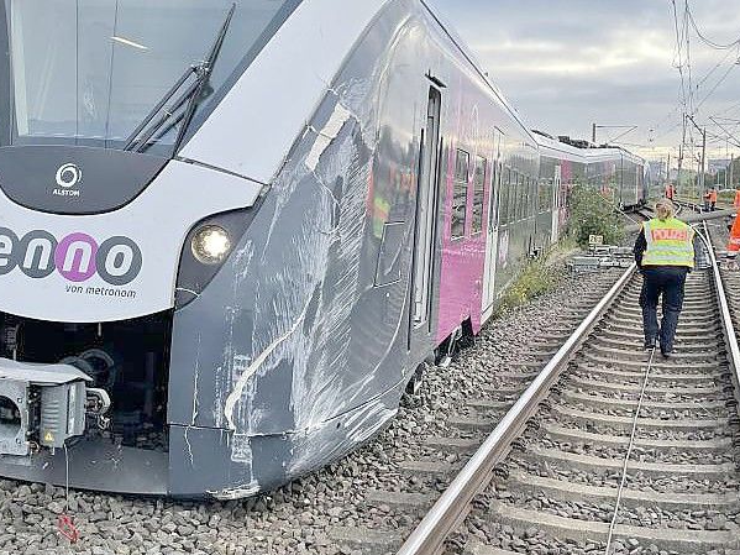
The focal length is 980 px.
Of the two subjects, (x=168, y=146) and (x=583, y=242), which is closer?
(x=168, y=146)

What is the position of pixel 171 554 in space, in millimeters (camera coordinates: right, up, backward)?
(-857, -1193, -4173)

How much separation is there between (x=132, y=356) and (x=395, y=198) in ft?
5.38

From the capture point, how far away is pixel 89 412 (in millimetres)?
4386

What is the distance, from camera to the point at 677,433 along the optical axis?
7073mm

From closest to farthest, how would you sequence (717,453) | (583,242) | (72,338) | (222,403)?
1. (222,403)
2. (72,338)
3. (717,453)
4. (583,242)

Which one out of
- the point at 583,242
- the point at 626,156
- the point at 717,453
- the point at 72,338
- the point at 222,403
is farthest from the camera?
the point at 626,156

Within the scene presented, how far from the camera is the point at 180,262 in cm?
428

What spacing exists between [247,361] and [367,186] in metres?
1.16

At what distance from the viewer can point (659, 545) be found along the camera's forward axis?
4.84 m

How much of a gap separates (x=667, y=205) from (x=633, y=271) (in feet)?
27.5

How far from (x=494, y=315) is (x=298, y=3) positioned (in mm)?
8414

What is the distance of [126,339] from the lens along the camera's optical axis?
16.2ft

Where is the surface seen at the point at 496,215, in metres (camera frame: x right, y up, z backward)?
(1.37, 0.67, -10.74)

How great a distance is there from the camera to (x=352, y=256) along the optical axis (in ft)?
15.6

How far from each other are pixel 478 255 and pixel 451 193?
88.7 inches

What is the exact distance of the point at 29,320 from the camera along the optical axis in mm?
4737

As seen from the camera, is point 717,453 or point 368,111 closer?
point 368,111

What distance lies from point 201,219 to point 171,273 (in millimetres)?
275

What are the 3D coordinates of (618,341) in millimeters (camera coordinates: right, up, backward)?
(2697, -699, -10783)

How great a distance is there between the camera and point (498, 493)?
17.6 feet

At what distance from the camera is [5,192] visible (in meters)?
4.39

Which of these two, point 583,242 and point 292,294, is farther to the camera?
point 583,242
